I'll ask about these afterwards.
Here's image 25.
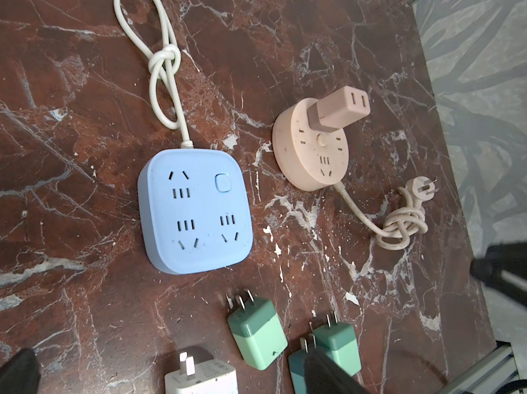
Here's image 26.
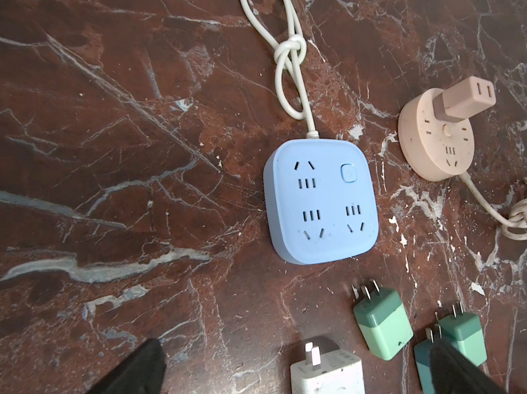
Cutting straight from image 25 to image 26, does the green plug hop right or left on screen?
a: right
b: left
a

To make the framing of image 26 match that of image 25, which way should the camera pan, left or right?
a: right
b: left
a

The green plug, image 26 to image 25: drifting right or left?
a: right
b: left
b

